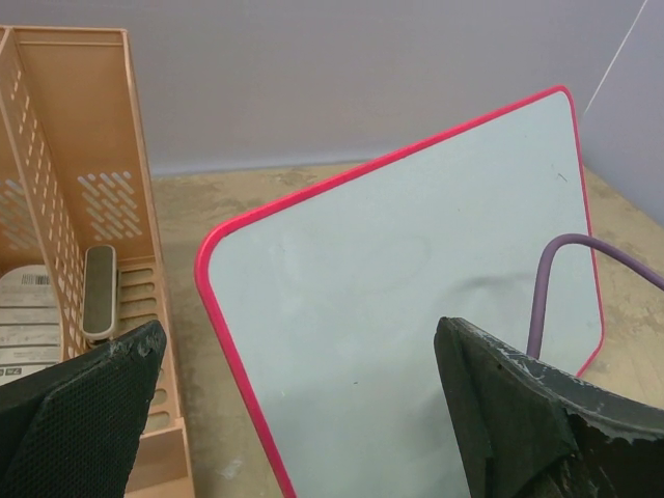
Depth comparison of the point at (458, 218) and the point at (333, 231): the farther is the point at (458, 218).
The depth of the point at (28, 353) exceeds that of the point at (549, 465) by 32 centimetres.
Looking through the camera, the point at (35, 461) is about 8 centimetres away.
